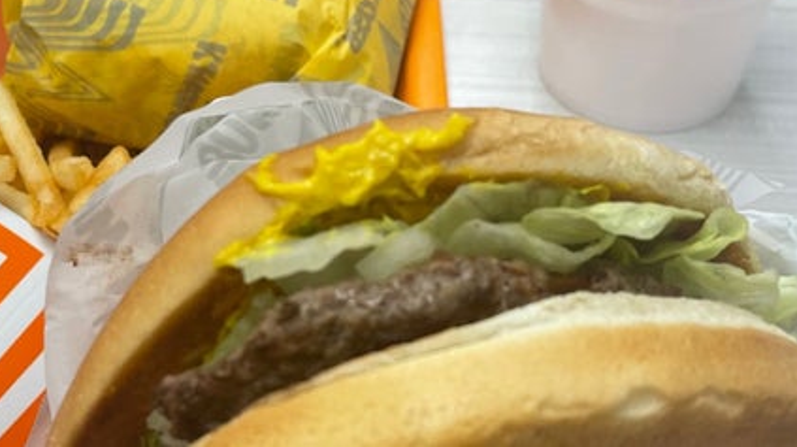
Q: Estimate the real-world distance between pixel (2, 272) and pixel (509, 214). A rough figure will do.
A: ~5 in
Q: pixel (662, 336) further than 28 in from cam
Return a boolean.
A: False
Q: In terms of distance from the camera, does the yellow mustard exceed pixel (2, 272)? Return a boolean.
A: False
